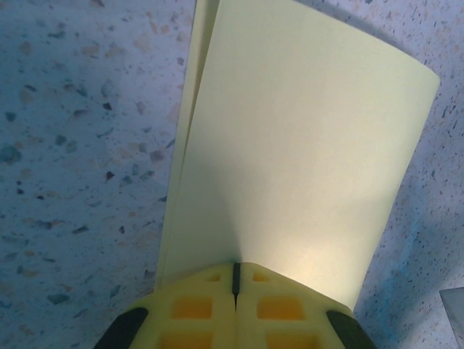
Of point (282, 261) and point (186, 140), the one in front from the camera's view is point (186, 140).
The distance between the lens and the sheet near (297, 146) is 93 mm.
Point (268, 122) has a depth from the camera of 84 mm.
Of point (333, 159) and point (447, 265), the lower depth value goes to point (333, 159).
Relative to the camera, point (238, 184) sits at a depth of 84 mm.
